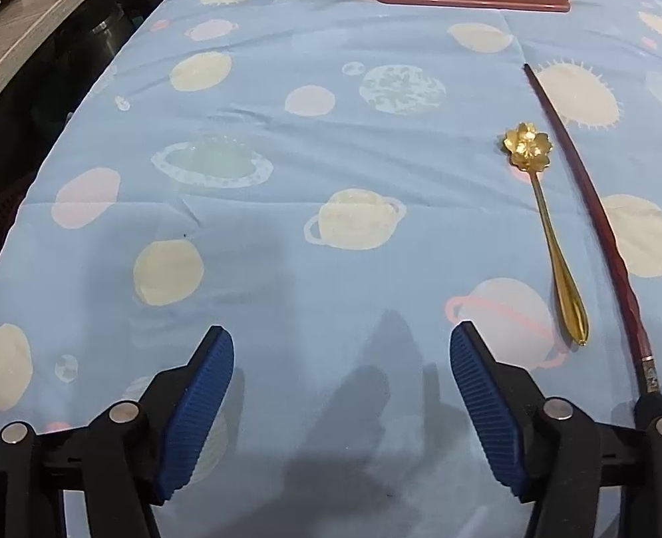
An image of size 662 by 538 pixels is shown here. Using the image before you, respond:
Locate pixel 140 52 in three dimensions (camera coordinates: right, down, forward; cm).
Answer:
(-15.8, -17.2, 27.4)

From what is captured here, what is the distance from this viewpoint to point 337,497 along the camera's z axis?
0.427 ft

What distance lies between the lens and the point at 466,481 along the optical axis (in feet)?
0.420

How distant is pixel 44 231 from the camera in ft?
0.638

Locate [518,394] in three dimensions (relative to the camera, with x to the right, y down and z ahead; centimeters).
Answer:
(4.2, 3.0, 8.4)

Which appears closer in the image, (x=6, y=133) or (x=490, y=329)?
(x=490, y=329)

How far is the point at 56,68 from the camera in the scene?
459 mm

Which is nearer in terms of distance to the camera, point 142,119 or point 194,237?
point 194,237

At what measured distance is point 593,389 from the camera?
136mm

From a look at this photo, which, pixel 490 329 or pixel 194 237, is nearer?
pixel 490 329

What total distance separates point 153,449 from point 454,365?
0.283 feet

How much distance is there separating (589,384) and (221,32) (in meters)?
0.331

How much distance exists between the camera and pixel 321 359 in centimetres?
15.5

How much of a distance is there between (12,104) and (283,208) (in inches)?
24.64

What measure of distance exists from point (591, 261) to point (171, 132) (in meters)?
0.238

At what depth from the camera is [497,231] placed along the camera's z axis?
0.175 metres

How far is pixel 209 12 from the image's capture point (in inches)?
11.71
